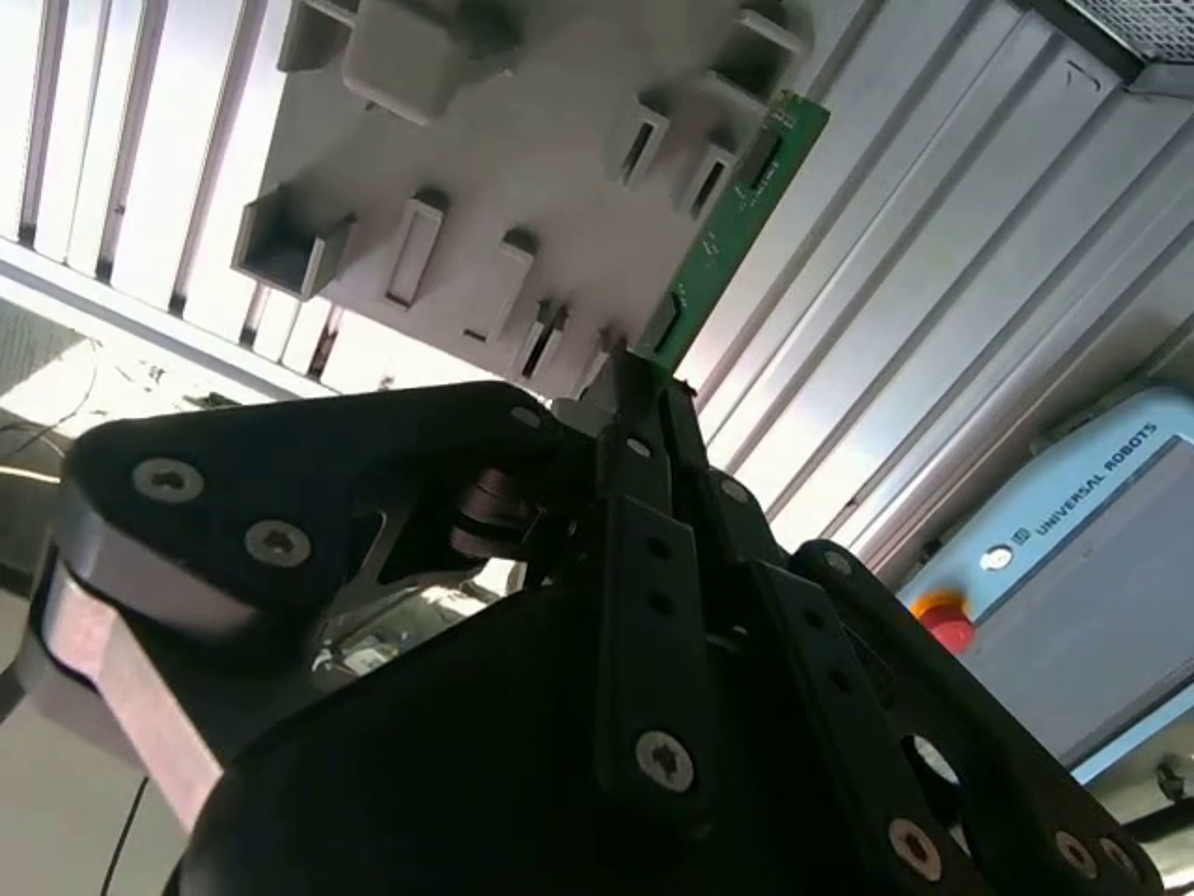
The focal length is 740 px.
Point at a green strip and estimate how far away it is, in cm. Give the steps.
Pixel: (793, 126)
Edges: (655, 359), (807, 101)
Apparent span = √((807 - 655)² + (359 - 101)²) = 299 px
Actual span ≈ 6.3 cm
Distance from the camera = focal length × actual span / apparent span = 740 × 6.3 / 299 = 15.6 cm
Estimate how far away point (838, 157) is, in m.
0.35
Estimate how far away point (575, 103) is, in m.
0.33
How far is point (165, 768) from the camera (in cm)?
7.0
